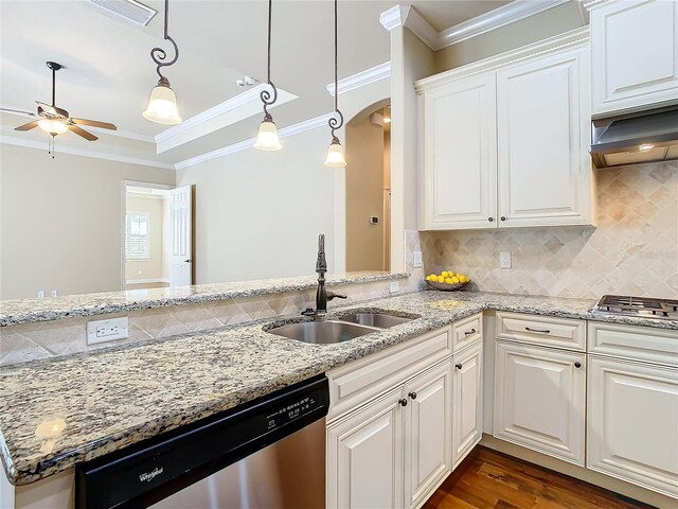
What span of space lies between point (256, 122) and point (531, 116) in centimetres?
315

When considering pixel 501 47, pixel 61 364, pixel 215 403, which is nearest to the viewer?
pixel 215 403

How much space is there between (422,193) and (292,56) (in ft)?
5.09

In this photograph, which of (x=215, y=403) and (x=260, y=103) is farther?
(x=260, y=103)

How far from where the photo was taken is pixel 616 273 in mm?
2193

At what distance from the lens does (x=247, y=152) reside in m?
5.39

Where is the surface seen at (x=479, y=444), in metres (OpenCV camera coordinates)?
(0.89, 1.20, 2.27)

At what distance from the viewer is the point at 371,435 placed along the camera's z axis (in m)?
1.28

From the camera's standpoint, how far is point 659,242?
6.75 feet

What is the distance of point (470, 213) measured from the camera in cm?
242

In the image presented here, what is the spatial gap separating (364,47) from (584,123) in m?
1.66

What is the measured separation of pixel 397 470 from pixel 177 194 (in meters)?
6.25

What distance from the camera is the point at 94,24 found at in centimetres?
282

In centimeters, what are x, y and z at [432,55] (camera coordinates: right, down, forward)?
(75, -158, 286)

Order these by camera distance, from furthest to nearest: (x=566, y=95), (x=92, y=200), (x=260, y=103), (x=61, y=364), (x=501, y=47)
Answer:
(x=92, y=200) > (x=260, y=103) > (x=501, y=47) > (x=566, y=95) > (x=61, y=364)

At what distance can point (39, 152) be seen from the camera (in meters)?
5.47

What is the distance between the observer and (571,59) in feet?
6.71

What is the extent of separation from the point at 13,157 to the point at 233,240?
3373 millimetres

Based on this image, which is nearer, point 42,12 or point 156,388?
point 156,388

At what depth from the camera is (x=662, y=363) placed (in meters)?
1.64

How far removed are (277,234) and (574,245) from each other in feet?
11.5

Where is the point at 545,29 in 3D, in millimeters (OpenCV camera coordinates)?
(1354, -1479, 2357)

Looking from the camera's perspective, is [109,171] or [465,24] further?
[109,171]
